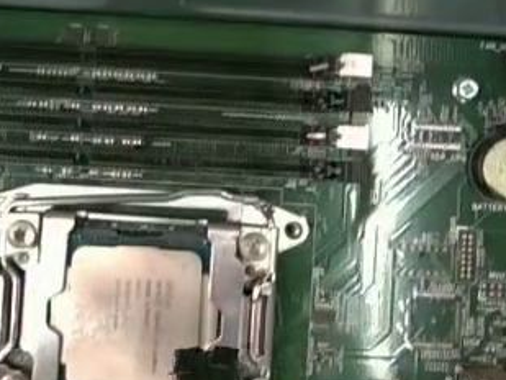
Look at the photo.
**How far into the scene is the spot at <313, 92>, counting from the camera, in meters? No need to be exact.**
0.20

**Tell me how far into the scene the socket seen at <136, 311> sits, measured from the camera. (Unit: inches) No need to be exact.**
8

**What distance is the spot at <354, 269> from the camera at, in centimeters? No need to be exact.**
21

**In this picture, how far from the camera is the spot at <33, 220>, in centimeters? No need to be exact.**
19

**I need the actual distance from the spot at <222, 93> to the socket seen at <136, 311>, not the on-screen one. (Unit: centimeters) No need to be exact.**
7

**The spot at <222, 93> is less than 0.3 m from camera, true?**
Yes.

